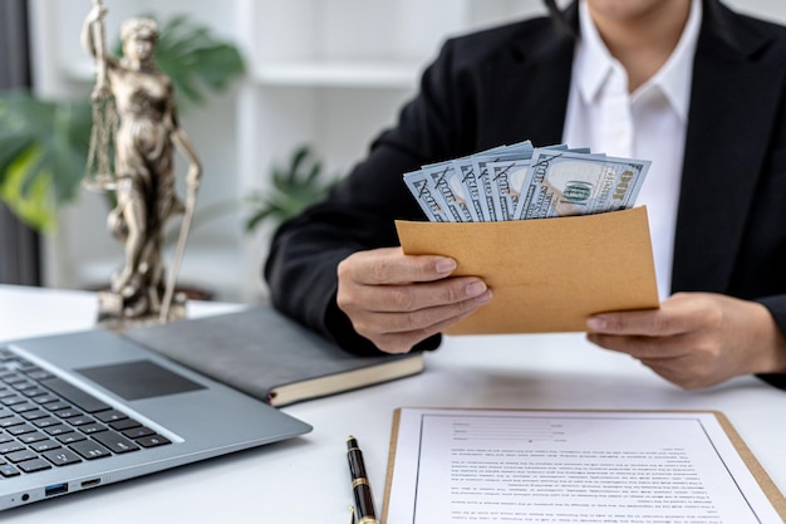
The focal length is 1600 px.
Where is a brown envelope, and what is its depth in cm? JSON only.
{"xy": [546, 267], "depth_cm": 134.1}
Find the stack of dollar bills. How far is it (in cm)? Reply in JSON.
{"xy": [525, 184], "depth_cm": 127.0}
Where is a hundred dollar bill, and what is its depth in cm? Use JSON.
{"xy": [579, 184], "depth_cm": 127.7}
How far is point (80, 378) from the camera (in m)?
1.47
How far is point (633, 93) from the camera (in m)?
1.90
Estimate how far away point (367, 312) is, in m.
1.44
